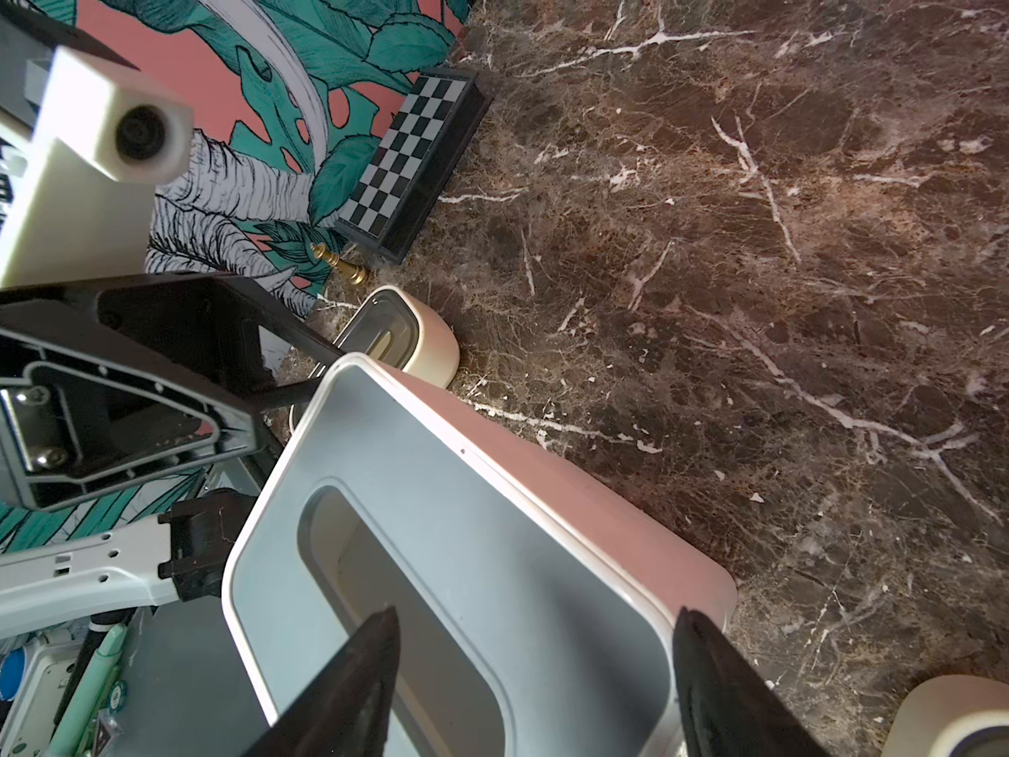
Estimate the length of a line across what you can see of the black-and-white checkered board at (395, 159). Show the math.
Actual size ≈ 22.2 cm
Edges: (357, 227), (443, 77)
Apparent size = √((443 − 357)² + (227 − 77)²) = 173 px
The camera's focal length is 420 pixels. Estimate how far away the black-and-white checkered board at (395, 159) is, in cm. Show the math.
Distance from the camera = focal length × actual size / apparent size = 420 × 22.2 / 173 = 53.9 cm
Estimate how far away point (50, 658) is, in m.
0.646
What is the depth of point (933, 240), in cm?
29.7
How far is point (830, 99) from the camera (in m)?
0.356
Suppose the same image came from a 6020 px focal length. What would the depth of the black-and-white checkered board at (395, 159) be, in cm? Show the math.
Distance from the camera = focal length × actual size / apparent size = 6020 × 22.2 / 173 = 772.5 cm
